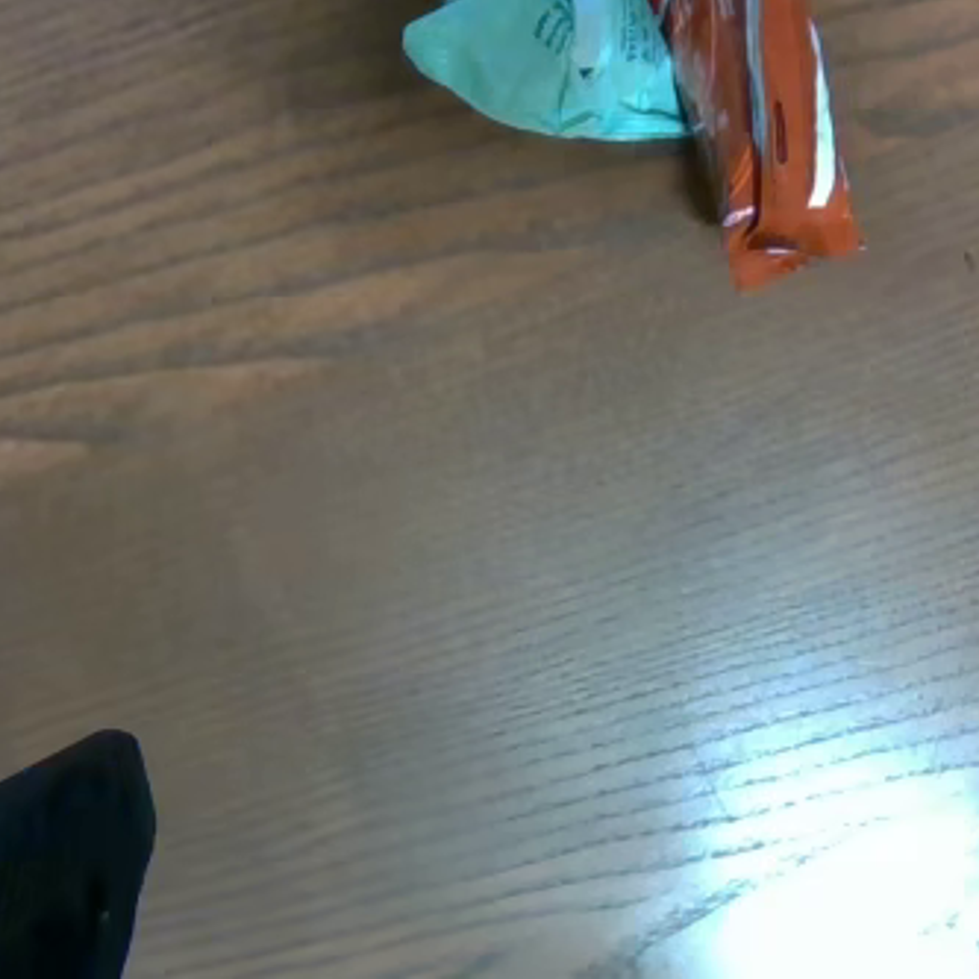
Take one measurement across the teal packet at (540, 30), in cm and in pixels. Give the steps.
Physical span ≈ 6.4 cm
Edge pixels: (407, 30), (660, 30)
Apparent span = 660 − 407 = 253 px
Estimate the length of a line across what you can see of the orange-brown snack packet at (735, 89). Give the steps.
Physical span ≈ 3.5 cm
Edge pixels: (683, 106), (821, 64)
Apparent span = √((821 − 683)² + (106 − 64)²) = 144 px
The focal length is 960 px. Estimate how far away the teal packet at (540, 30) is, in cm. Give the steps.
Depth = focal length × physical span / apparent span = 960 × 6.4 / 253 = 24.3 cm
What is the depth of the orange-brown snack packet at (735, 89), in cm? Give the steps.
Depth = focal length × physical span / apparent span = 960 × 3.5 / 144 = 23.3 cm
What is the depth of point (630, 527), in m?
0.271
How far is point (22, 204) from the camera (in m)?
0.274
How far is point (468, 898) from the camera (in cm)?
28.1
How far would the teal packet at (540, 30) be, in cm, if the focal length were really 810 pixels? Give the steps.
Depth = focal length × physical span / apparent span = 810 × 6.4 / 253 = 20.5 cm
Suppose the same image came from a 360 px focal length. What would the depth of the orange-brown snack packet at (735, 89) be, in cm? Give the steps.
Depth = focal length × physical span / apparent span = 360 × 3.5 / 144 = 8.8 cm
